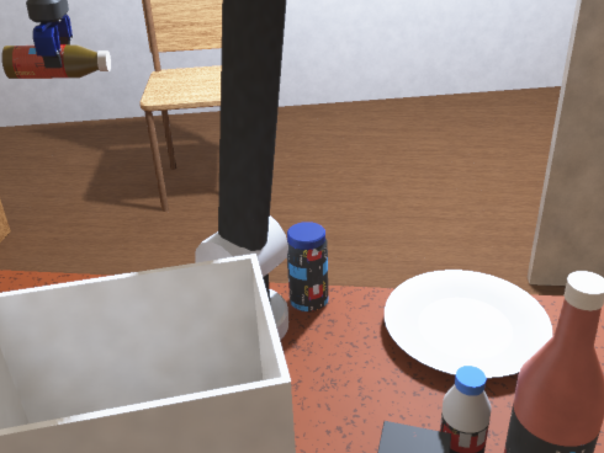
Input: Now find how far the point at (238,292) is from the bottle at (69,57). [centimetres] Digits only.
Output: 45.3
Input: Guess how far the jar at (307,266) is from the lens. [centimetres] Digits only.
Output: 90.0
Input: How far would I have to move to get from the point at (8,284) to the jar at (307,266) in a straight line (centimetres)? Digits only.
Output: 52.6
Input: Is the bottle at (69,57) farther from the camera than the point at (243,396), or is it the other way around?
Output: bottle at (69,57)
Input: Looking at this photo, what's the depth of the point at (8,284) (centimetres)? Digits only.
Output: 104.0
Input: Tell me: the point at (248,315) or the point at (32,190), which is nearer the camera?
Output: point at (248,315)
